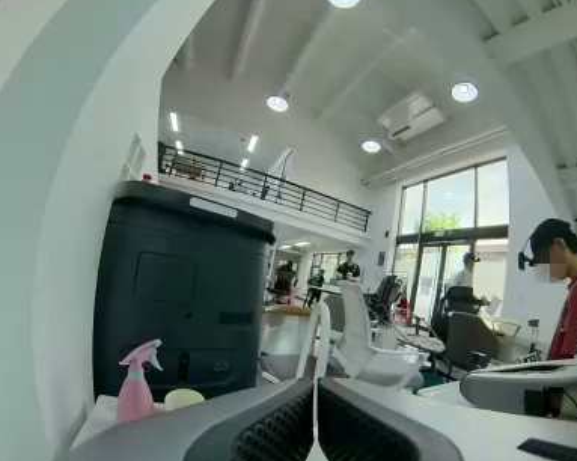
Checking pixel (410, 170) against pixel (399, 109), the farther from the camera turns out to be pixel (410, 170).
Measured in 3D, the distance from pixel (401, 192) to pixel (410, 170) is 2.4 ft.
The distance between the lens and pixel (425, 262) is 18.5 ft.
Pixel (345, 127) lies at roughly 21.5 ft from the camera.
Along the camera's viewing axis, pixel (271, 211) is 20.2 ft out.
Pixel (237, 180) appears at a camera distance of 20.2 ft.
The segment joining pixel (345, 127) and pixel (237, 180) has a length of 11.5 ft.
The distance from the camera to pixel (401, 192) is 22.2 ft.
